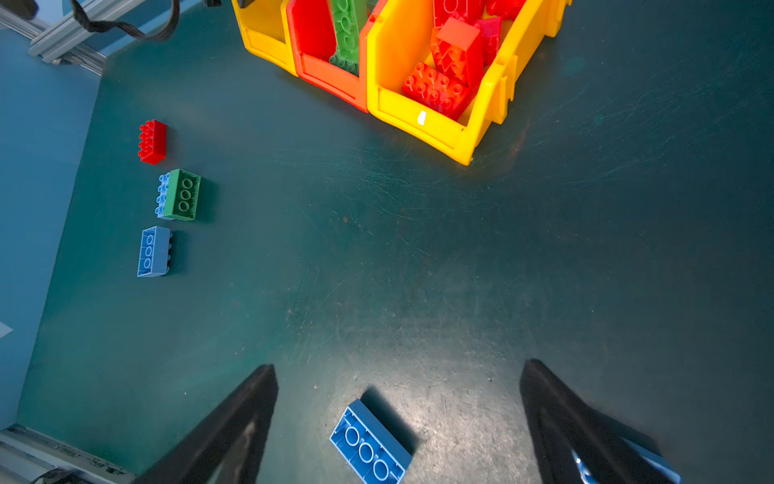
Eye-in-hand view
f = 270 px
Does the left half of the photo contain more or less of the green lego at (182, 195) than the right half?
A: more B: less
A: more
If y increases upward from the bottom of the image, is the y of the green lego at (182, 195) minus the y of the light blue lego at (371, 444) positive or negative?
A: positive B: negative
A: positive
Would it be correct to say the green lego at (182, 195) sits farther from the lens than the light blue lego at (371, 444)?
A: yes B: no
A: yes
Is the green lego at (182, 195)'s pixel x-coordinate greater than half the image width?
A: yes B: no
B: no
